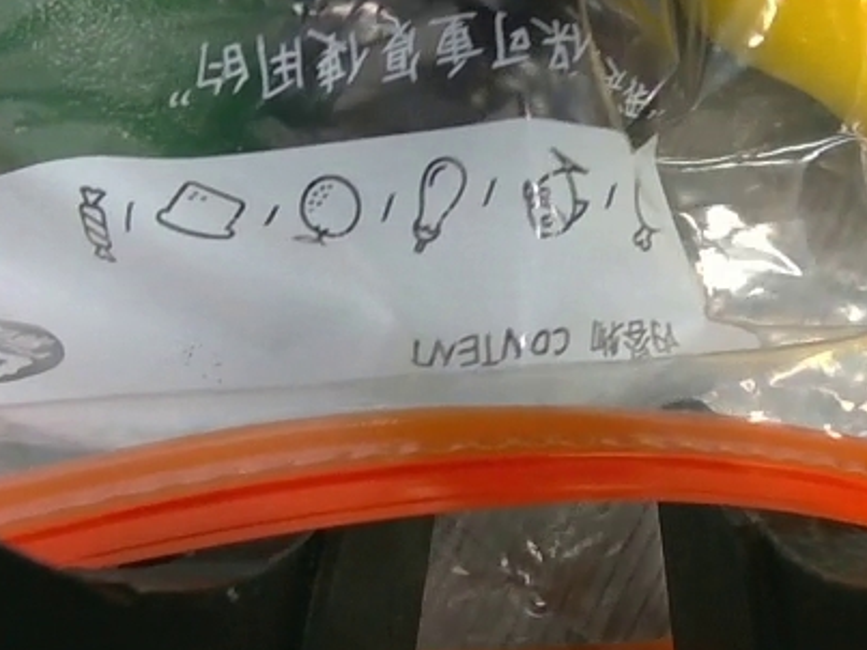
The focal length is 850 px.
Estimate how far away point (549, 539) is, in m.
0.16
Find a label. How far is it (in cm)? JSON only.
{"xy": [517, 244], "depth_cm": 11.6}
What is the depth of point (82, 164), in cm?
11.5
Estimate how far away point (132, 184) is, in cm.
11.4
